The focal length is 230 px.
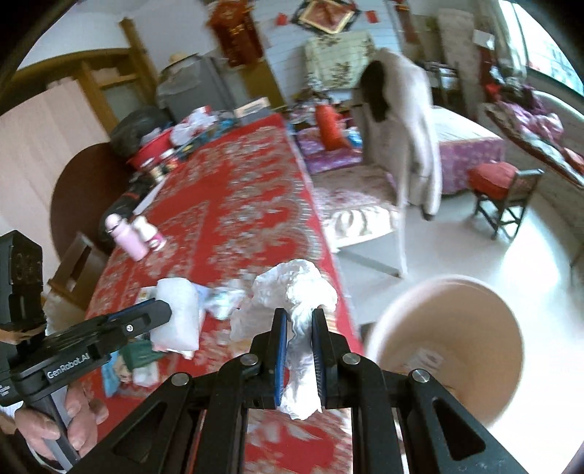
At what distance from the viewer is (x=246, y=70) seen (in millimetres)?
1873

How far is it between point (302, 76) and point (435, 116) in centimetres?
160.7

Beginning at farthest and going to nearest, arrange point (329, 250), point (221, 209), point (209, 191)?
point (209, 191)
point (221, 209)
point (329, 250)

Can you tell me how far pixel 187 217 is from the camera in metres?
0.620

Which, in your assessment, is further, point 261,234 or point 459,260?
point 459,260

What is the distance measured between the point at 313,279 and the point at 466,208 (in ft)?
5.260

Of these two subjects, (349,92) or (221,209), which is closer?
(221,209)

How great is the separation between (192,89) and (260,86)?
989mm

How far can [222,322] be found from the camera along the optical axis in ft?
1.084

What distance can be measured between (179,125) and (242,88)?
1498mm

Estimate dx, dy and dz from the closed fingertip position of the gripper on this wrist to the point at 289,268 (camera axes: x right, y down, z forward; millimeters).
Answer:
(-4, -30, 16)

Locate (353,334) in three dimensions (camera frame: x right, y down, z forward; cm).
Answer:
(7.8, 9.9, 27.8)

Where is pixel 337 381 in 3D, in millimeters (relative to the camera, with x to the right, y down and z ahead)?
(15, 43, 70)

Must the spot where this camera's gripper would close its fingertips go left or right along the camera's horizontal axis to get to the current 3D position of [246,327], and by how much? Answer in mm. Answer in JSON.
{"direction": "left", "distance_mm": 34}

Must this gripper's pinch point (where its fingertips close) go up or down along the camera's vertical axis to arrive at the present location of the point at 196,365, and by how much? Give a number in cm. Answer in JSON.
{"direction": "down", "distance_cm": 12.5}

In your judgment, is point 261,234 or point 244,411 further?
point 261,234

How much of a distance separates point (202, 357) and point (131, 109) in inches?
101.77

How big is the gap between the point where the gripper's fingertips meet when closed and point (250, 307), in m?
0.036

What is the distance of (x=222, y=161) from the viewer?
0.793 m

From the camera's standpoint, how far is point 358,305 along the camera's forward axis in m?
1.071

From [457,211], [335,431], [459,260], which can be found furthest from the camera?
[457,211]

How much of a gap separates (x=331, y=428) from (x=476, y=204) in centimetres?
154.4

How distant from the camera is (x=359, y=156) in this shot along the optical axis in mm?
1136

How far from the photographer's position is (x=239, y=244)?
1.437 feet

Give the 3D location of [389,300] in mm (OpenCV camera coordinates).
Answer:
(471, 205, 1027)

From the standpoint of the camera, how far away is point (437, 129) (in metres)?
1.143

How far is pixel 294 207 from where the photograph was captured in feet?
1.506
